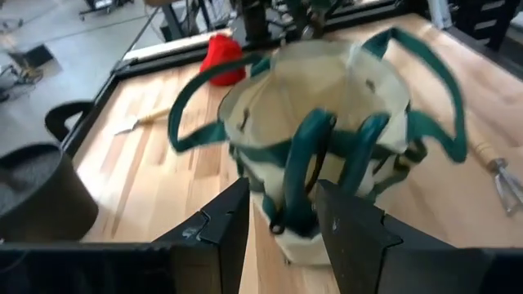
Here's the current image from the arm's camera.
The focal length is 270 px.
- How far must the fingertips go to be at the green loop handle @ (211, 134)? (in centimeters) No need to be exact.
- Looks like 11 centimeters.
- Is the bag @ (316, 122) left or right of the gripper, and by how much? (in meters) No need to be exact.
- Close to 0.02 meters to the right.
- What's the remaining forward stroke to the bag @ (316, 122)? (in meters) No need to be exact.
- 0.04 meters or so.
